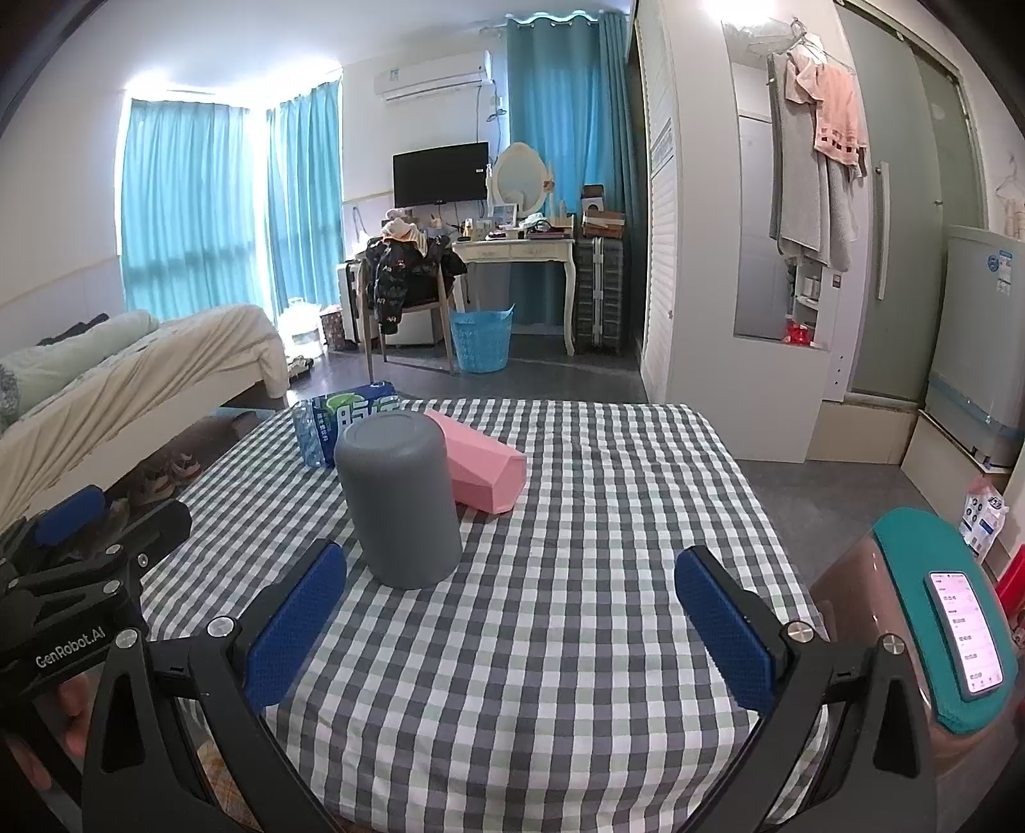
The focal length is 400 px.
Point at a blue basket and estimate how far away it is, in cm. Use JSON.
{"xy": [482, 336], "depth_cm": 204.9}
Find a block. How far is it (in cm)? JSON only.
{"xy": [489, 470], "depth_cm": 28.8}
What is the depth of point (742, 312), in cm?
105.0
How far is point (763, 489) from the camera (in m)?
1.117
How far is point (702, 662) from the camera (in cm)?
17.9
